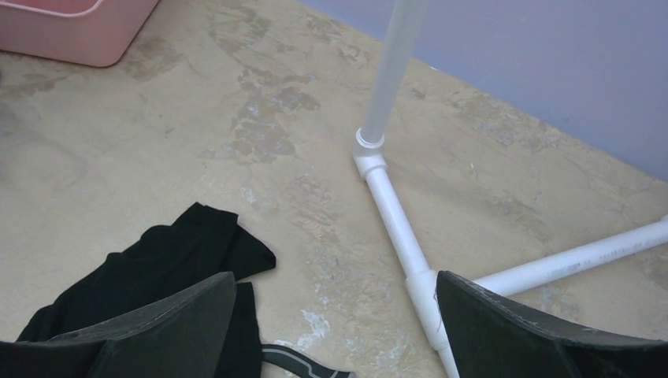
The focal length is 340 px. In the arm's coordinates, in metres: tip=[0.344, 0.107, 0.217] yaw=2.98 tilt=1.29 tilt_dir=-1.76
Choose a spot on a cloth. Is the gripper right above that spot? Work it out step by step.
Cloth: at (184, 251)
Going straight down, the gripper lands at: (314, 346)
Error right in the image ≈ -0.124 m
Error up in the image ≈ 0.075 m
Image right, in the arm's axes = (cos(yaw), sin(yaw)) = (cos(2.98), sin(2.98)) = (-0.987, 0.161)
Image up, in the arm's axes = (-sin(yaw), cos(yaw)) = (-0.161, -0.987)
Move = error right × image right + error up × image up = -0.124 × (-0.987, 0.161) + 0.075 × (-0.161, -0.987) = (0.110, -0.094) m
New position = tip + move = (0.344, 0.107) + (0.110, -0.094) = (0.454, 0.013) m
Distance to move = √(0.110² + (-0.094)²) = 0.145 m
Lined up (within 0.02 m)? 0.145 ≥ 0.02, so no
